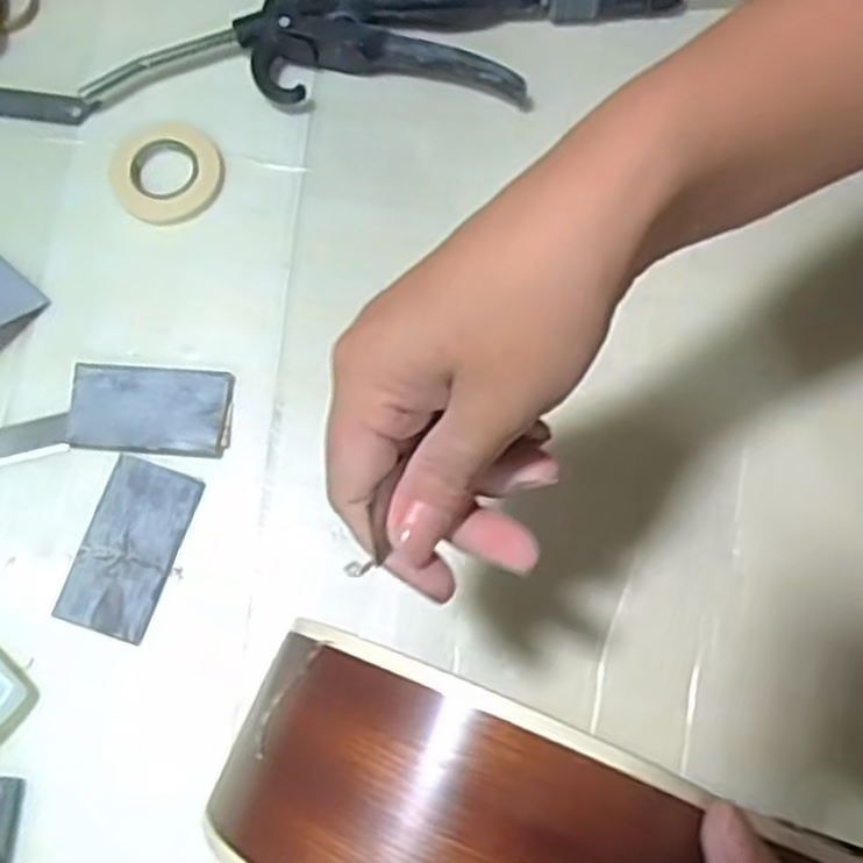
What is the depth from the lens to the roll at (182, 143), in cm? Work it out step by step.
Opposite edges: (108, 173), (224, 173)
Actual size parallel to the image plane: about 6.0 cm
Apparent size = 224 - 108 = 116 px
Focal length: about 890 px
Depth = focal length * actual size / apparent size = 890 * 6.0 / 116 = 46.0 cm
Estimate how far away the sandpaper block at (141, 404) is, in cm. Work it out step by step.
Opposite edges: (70, 403), (230, 415)
Actual size parallel to the image plane: about 7.6 cm
Apparent size = sqrt((230 - 70)^2 + (415 - 403)^2) = 160 px
Depth = focal length * actual size / apparent size = 890 * 7.6 / 160 = 42.3 cm
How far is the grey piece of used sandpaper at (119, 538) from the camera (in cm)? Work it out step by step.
Opposite edges: (164, 467), (95, 631)
Actual size parallel to the image plane: about 8.1 cm
Apparent size = sqrt((164 - 95)^2 + (631 - 467)^2) = 178 px
Depth = focal length * actual size / apparent size = 890 * 8.1 / 178 = 40.5 cm
